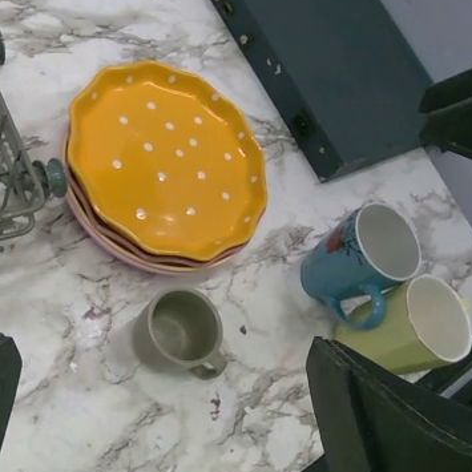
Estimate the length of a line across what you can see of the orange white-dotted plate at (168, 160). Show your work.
True size ≈ 19.3 cm
Edges: (84, 91), (252, 233)
Size in the image = √((252 - 84)² + (233 - 91)²) = 220 px
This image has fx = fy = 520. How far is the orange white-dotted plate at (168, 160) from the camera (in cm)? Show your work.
Distance from the camera = focal length × true size / size in the image = 520 × 19.3 / 220 = 45.6 cm
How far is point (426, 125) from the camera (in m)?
0.246
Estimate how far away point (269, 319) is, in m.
0.526
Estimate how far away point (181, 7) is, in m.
0.642
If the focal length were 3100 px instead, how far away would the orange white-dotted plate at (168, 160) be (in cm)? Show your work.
Distance from the camera = focal length × true size / size in the image = 3100 × 19.3 / 220 = 272.0 cm
